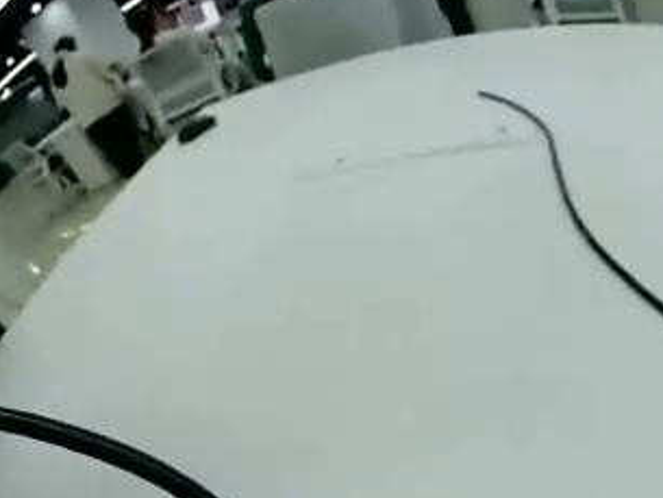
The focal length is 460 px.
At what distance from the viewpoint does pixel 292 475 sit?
247 millimetres

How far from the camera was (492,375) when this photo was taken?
261 mm

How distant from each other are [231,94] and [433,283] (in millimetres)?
2994

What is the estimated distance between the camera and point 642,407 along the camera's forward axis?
20.6cm

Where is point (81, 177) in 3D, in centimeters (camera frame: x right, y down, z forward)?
(-234.4, -79.6, 394.7)

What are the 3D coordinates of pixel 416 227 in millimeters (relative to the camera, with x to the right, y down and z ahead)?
(76, -21, 412)

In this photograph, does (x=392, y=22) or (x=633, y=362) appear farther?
(x=392, y=22)

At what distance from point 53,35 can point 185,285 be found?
241.05 inches

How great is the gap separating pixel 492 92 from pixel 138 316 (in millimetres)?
567

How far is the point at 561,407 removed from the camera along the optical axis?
8.91 inches

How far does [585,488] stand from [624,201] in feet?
0.867

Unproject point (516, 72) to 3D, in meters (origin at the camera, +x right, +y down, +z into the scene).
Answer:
(0.304, -0.298, 0.673)

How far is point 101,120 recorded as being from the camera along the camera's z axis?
3.291m

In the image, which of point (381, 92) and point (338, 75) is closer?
point (381, 92)

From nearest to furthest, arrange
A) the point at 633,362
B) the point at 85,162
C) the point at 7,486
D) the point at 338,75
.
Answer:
1. the point at 633,362
2. the point at 7,486
3. the point at 338,75
4. the point at 85,162

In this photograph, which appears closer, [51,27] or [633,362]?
[633,362]

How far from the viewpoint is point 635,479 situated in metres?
0.176

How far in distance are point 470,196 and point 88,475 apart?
0.416 metres

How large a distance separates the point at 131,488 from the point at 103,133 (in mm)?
3697

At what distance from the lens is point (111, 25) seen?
5.065 metres

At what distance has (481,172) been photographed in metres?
0.452

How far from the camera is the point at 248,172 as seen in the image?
669 mm

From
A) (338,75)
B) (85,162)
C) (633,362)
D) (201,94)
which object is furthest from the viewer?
(85,162)
